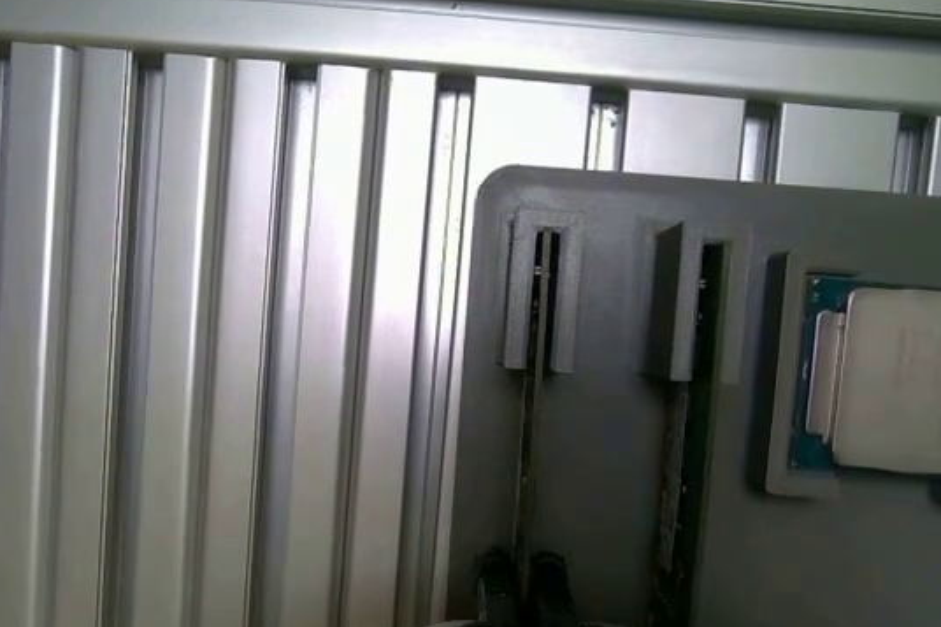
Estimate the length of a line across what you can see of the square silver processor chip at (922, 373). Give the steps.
Physical size: about 4.2 cm
Endpoints: (910, 473), (932, 292)
Size in pixels = sqrt((932 - 910)^2 + (473 - 292)^2) = 182 px
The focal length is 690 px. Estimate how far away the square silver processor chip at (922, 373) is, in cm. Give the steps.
Distance from the camera = focal length * physical size / size in pixels = 690 * 4.2 / 182 = 15.9 cm
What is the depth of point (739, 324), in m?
0.148
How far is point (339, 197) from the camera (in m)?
0.181
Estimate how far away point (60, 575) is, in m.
0.186
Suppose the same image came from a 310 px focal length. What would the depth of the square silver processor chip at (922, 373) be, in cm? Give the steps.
Distance from the camera = focal length * physical size / size in pixels = 310 * 4.2 / 182 = 7.2 cm
